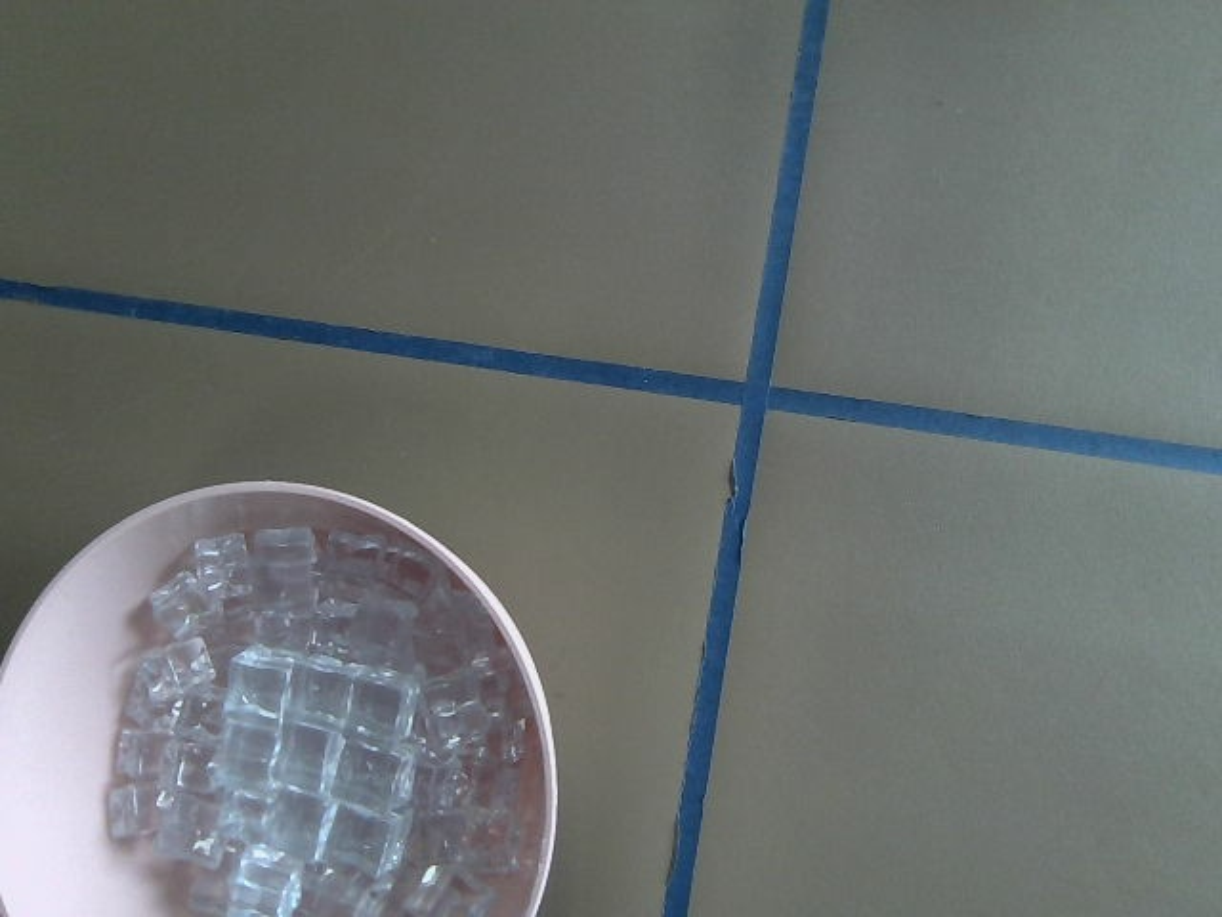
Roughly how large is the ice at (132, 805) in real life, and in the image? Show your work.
True size ≈ 2.0 cm
Opposite edges: (132, 784), (132, 835)
Size in pixels = 835 − 784 = 51 px
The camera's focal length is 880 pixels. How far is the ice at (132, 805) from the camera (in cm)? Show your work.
Depth = focal length × true size / size in pixels = 880 × 2.0 / 51 = 34.5 cm
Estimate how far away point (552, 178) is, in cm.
39.4
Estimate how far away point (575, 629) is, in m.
0.38
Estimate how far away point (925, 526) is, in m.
0.37
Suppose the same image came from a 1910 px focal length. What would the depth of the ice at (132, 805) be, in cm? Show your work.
Depth = focal length × true size / size in pixels = 1910 × 2.0 / 51 = 74.9 cm
